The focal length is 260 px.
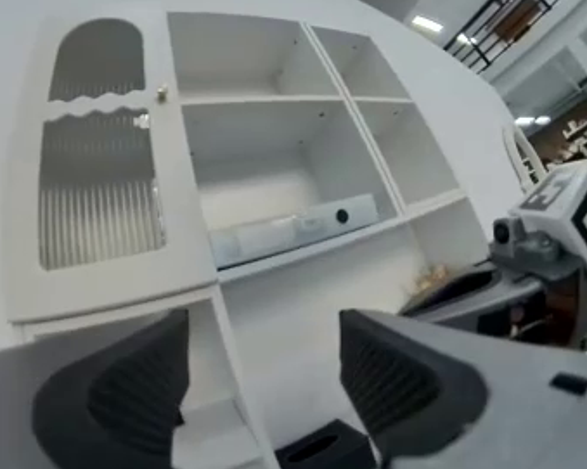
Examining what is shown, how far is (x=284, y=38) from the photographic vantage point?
2.178 feet

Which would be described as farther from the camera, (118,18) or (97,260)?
(118,18)

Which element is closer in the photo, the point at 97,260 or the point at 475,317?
the point at 475,317

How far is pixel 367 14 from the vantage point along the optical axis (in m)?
1.35

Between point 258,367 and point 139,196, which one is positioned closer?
point 139,196

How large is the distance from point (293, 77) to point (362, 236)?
1.874 feet

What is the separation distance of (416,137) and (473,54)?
493.2cm

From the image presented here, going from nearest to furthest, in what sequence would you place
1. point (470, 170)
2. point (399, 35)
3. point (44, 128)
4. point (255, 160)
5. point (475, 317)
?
point (475, 317) < point (44, 128) < point (255, 160) < point (470, 170) < point (399, 35)

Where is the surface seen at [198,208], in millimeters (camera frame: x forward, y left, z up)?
(368, 140, 36)

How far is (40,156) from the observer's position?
0.28m

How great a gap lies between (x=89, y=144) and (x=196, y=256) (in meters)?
0.25

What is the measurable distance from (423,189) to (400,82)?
13.78 inches

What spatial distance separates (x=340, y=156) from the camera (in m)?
0.65

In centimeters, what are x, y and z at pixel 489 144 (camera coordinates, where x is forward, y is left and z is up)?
(141.8, -127.1, 52.2)

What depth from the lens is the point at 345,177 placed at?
66.0cm

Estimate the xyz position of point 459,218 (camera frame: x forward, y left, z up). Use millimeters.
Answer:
(715, -490, 31)

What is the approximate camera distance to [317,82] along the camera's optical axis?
64.1 cm

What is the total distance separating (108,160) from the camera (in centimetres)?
33.2

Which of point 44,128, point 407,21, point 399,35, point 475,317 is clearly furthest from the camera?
point 407,21

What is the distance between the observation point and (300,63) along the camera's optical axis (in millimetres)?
679

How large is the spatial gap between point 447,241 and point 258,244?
25.45 inches

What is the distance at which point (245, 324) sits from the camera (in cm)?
59.6

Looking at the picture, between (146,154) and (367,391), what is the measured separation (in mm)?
409
